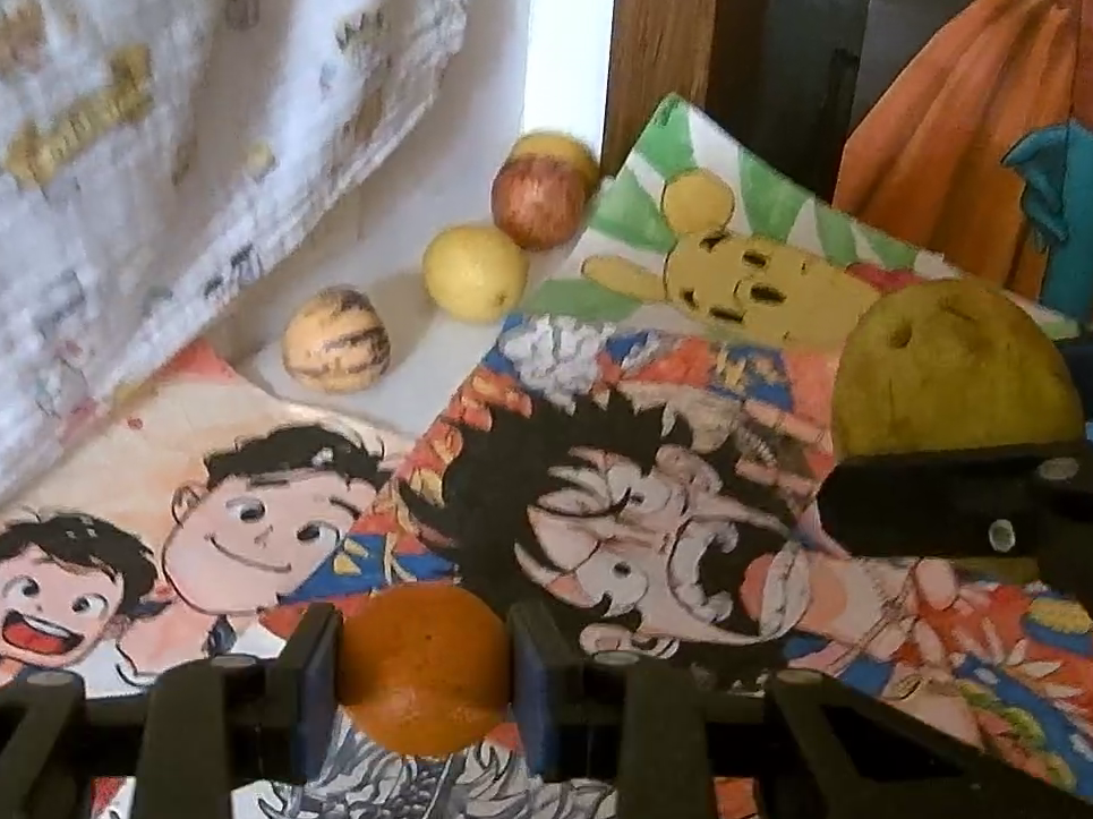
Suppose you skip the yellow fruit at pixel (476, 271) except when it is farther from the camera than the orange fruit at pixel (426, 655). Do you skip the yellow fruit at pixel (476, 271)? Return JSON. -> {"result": "no"}
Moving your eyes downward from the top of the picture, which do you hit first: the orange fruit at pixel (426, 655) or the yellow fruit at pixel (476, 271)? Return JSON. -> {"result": "the yellow fruit"}
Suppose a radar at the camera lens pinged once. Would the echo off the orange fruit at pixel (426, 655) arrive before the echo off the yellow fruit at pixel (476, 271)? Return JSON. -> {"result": "yes"}
